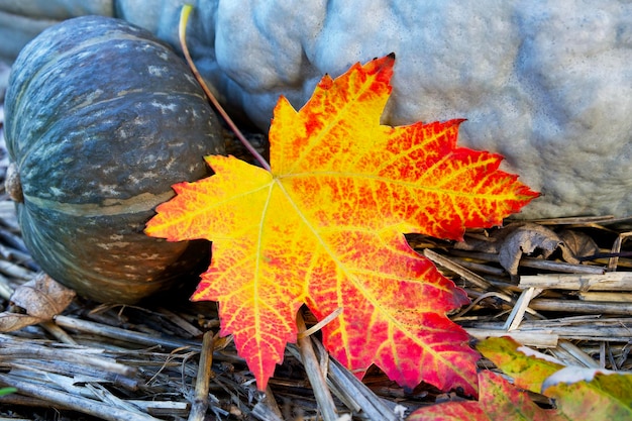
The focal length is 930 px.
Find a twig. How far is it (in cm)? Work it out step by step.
Location: (123, 333)
Opposite edges: (54, 319), (199, 348)
Size in the image = √((199 - 54)² + (348 - 319)²) = 148 px
True size ≈ 5.6 cm
Distance from the camera = focal length · true size / size in the image = 930 · 5.6 / 148 = 35.2 cm
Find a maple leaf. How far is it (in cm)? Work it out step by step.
Location: (345, 233)
Opposite edges: (148, 233), (536, 194)
Size in the image = √((536 - 148)² + (233 - 194)²) = 390 px
True size ≈ 12.8 cm
Distance from the camera = focal length · true size / size in the image = 930 · 12.8 / 390 = 30.5 cm
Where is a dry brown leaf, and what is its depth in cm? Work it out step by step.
Location: (531, 246)
Opposite edges: (499, 250), (563, 242)
Size in the image = √((563 - 499)² + (250 - 242)²) = 64 px
True size ≈ 2.3 cm
Distance from the camera = focal length · true size / size in the image = 930 · 2.3 / 64 = 33.4 cm
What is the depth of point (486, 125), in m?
0.316
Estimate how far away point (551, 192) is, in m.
0.327
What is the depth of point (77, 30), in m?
0.357
